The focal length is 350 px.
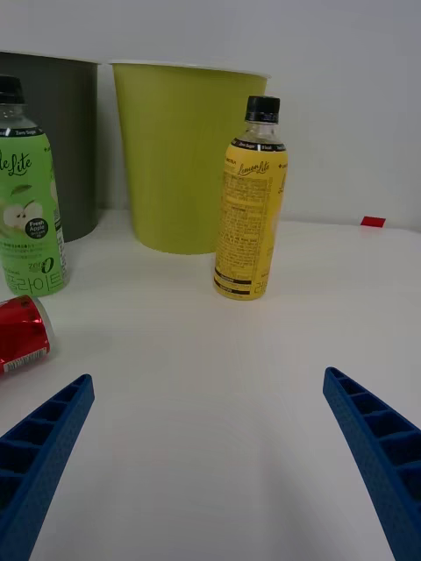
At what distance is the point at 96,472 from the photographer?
21.1cm

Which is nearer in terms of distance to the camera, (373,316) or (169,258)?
(373,316)

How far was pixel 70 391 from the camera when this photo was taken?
14.1 centimetres

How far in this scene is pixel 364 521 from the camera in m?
0.197

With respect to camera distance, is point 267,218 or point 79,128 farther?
point 79,128

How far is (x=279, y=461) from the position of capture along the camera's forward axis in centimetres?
22.5

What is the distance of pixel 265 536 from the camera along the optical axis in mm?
187

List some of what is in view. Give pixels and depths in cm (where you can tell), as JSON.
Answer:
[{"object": "light green bin", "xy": [180, 152], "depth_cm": 40.9}, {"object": "red can", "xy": [20, 334], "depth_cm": 25.7}, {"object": "gray bin", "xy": [54, 140]}, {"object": "yellow-orange bottle", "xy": [249, 201], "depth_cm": 33.1}, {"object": "green bottle", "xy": [27, 219], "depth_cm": 32.5}]

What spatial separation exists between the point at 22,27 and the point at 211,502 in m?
0.623

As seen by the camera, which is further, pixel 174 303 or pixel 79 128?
pixel 79 128

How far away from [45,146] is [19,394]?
218 millimetres

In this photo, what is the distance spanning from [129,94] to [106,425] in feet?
1.158

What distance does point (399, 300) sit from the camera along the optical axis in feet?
1.387

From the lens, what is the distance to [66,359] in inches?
11.46

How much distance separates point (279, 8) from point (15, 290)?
515 millimetres

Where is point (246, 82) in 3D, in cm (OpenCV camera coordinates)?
(4.1, -22.2, 38.2)

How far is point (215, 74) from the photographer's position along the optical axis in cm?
36.0

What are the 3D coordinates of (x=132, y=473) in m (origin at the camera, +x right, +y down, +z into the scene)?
(-0.047, 0.119, 0.211)
